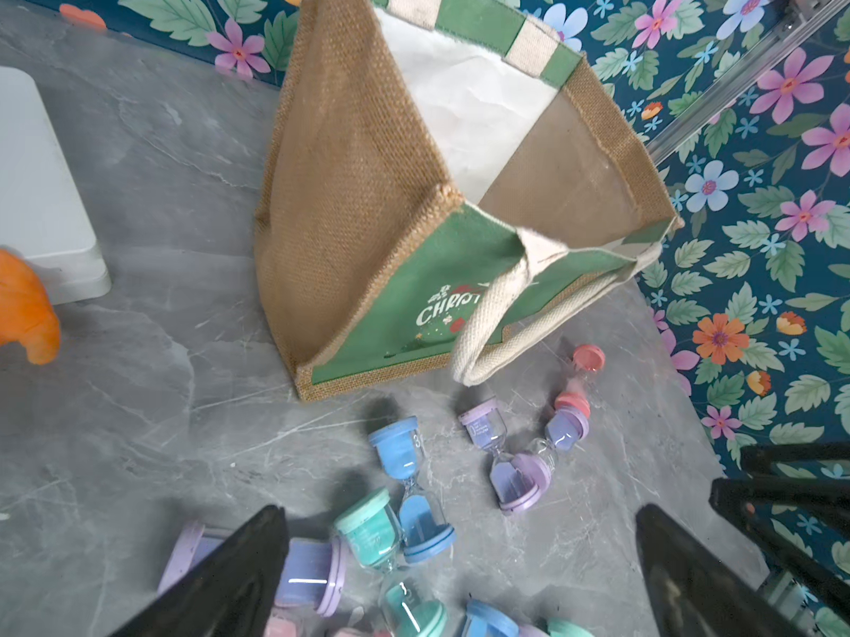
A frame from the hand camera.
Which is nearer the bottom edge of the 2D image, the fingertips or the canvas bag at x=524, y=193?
The fingertips are nearer the bottom of the 2D image than the canvas bag at x=524, y=193.
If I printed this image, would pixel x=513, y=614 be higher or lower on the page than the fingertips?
Pixel x=513, y=614 is lower in the image.
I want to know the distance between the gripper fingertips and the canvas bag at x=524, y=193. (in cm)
Around 36.0 cm to the canvas bag.
